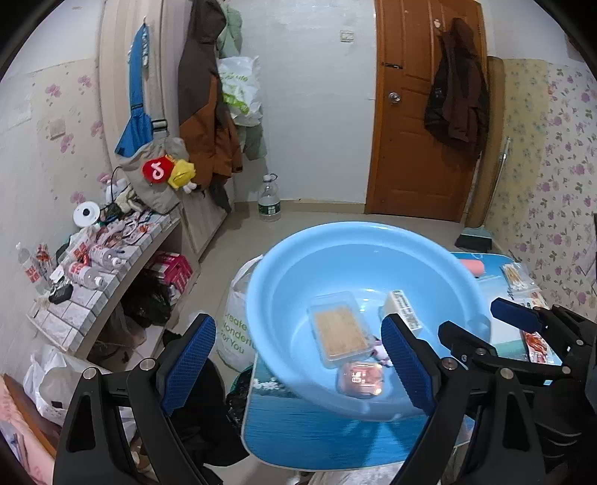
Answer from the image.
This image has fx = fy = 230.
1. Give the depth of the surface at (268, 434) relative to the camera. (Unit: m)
That's 0.17 meters.
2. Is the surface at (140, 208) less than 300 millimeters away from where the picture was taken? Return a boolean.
False
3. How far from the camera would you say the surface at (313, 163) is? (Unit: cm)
Around 151 centimeters.
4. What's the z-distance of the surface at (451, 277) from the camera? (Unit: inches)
Depth: 9 inches.
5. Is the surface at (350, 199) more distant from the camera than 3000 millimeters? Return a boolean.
False
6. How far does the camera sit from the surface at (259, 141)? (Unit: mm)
The camera is 1217 millimeters from the surface at (259, 141).
